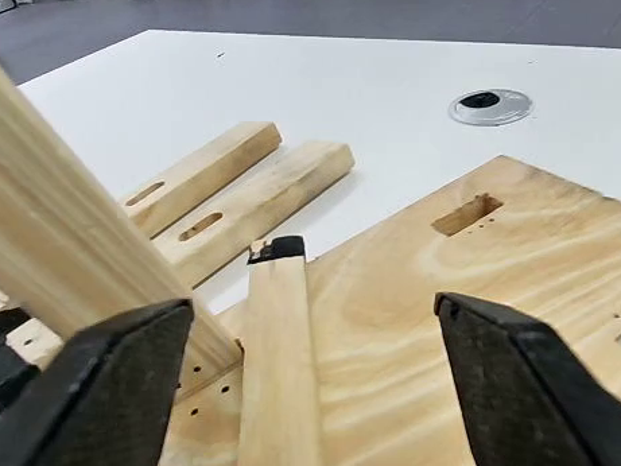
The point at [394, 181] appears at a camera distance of 0.269 m.
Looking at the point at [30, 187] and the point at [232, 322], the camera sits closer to the point at [30, 187].
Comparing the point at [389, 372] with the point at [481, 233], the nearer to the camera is the point at [389, 372].
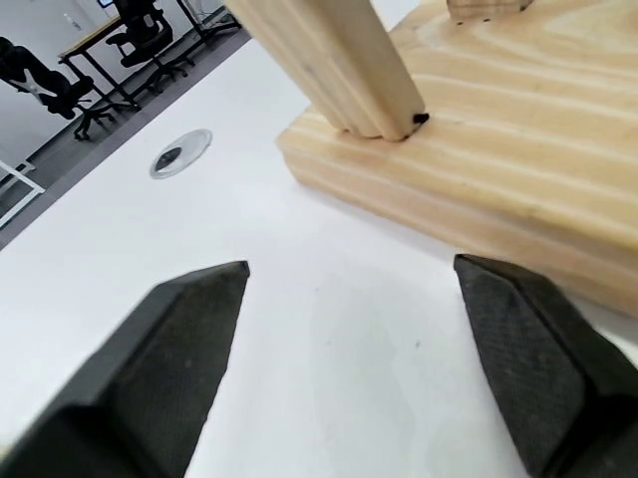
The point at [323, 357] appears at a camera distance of 0.120 m.
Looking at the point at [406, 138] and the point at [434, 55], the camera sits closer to the point at [406, 138].
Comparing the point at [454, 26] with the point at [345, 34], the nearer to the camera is the point at [345, 34].
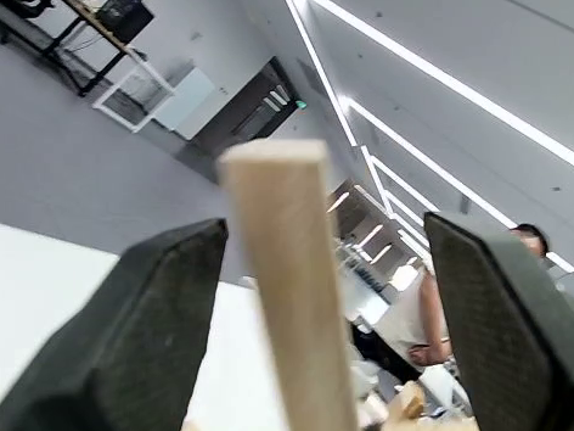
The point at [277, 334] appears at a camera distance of 0.107 m.
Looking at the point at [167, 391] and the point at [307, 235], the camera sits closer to the point at [167, 391].
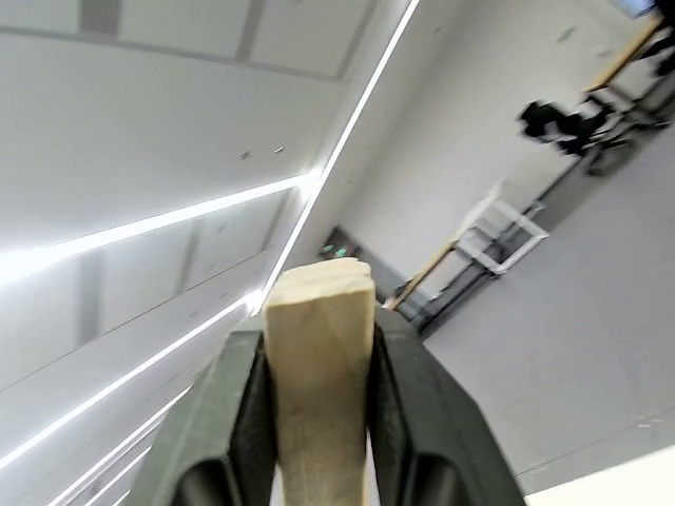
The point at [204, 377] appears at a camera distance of 0.066 m.
